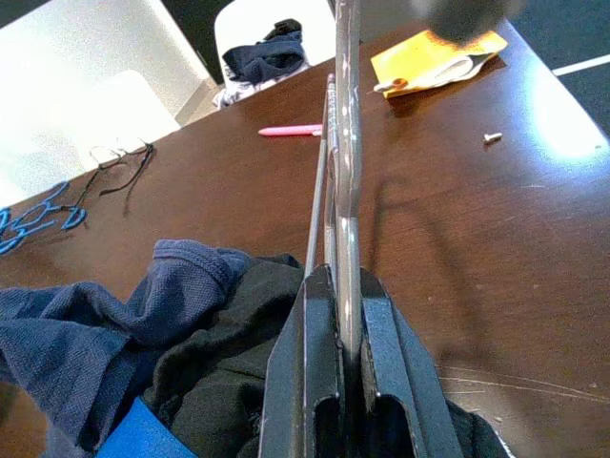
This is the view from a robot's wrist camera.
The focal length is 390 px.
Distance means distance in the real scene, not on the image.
Measured point to point, the spot at pixel <416, 359> and the spot at pixel <472, 245> are 20.0 cm apart.
Between the spot at pixel <120, 114> and the spot at pixel <540, 195>, the nearer to the camera turns out to be the spot at pixel <540, 195>.
The camera sees the spot at pixel <125, 367> at a depth of 18.2 cm.
The image puts the spot at pixel <430, 233> at a depth of 27.1 cm.
